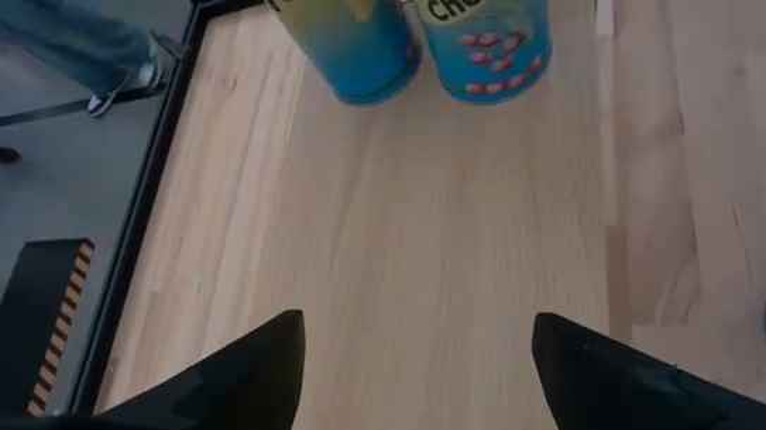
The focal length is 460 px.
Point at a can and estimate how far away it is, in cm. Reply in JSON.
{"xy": [488, 34], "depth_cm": 23.2}
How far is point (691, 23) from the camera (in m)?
0.402
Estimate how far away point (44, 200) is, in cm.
218.0
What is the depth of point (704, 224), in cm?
34.4
